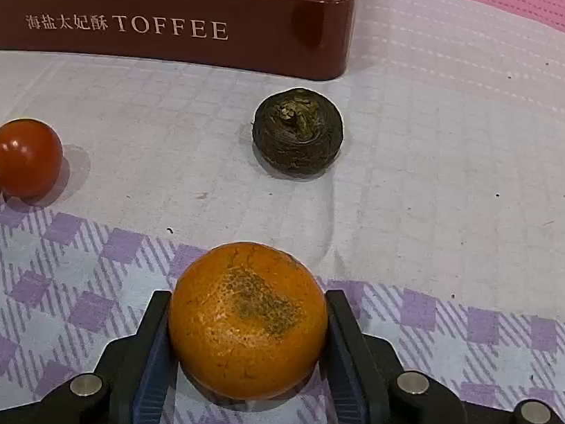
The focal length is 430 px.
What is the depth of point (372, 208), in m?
0.148
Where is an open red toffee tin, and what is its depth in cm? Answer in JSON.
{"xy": [168, 30], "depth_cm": 19.1}
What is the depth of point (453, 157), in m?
0.164
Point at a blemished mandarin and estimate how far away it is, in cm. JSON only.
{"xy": [249, 321], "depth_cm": 9.3}
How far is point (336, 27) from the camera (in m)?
0.173
